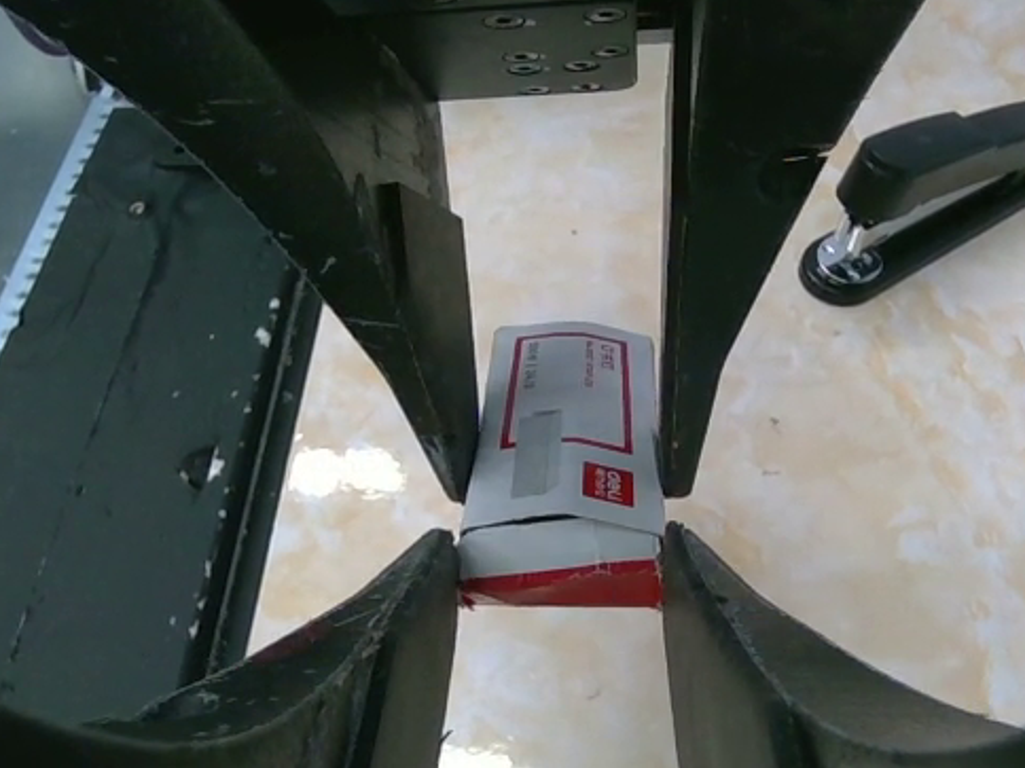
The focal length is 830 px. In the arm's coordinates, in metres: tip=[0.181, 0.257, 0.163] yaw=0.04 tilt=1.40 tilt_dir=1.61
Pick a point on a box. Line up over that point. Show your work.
Box: at (562, 529)
Going straight down, the gripper lands at: (561, 553)
Error right in the image ≈ 0.000 m
Error up in the image ≈ 0.004 m
Image right, in the arm's axes = (cos(yaw), sin(yaw)) = (cos(0.04), sin(0.04)) = (0.999, 0.040)
Image up, in the arm's axes = (-sin(yaw), cos(yaw)) = (-0.040, 0.999)
Move = error right * image right + error up * image up = 0.000 * (0.999, 0.040) + 0.004 * (-0.040, 0.999) = (0.000, 0.004) m
Target = tip + move = (0.181, 0.257) + (0.000, 0.004) = (0.181, 0.261) m
Distance to move = sqrt(0.000^2 + 0.004^2) = 0.004 m
Lined up to begin with (within 0.02 m)? 0.004 < 0.02, so yes
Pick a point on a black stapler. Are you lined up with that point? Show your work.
Black stapler: at (932, 180)
Going straight down, the gripper lands at: (561, 553)
Error right in the image ≈ 0.143 m
Error up in the image ≈ 0.192 m
Image right, in the arm's axes = (cos(yaw), sin(yaw)) = (cos(0.04), sin(0.04)) = (0.999, 0.040)
Image up, in the arm's axes = (-sin(yaw), cos(yaw)) = (-0.040, 0.999)
Move = error right * image right + error up * image up = 0.143 * (0.999, 0.040) + 0.192 * (-0.040, 0.999) = (0.135, 0.198) m
Target = tip + move = (0.181, 0.257) + (0.135, 0.198) = (0.316, 0.455) m
Distance to move = sqrt(0.135^2 + 0.198^2) = 0.240 m
Lined up (within 0.02 m)? 0.240 >= 0.02, so no
